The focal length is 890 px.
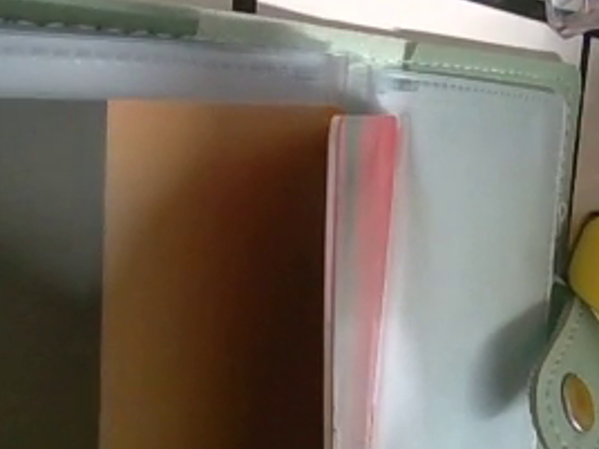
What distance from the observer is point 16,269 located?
7.6 cm

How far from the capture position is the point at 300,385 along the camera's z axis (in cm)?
10.8

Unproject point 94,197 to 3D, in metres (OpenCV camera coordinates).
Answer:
(-0.019, -0.002, 0.082)

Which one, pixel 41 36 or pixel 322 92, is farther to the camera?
pixel 322 92

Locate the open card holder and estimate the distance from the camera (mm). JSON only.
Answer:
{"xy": [479, 266], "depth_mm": 147}

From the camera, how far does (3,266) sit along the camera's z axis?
75 millimetres

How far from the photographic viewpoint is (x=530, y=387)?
0.165m

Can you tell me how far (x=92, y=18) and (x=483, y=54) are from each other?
7.6cm

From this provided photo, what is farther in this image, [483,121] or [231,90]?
[483,121]

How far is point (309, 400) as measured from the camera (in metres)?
0.110

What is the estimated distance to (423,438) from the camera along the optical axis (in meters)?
0.141

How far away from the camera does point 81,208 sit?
0.081 meters

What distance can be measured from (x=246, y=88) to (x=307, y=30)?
0.68 inches

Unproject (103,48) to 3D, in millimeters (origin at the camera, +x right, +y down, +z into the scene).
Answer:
(-18, -16, 81)

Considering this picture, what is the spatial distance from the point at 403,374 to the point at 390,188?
0.098 feet

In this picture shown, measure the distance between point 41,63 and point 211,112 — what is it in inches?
0.82

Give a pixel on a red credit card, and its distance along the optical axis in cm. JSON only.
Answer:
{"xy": [363, 289], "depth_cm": 12.0}

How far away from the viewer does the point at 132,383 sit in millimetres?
88

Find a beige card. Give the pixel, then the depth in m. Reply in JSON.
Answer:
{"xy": [200, 311], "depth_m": 0.094}

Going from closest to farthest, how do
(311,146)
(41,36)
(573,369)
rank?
(41,36)
(311,146)
(573,369)
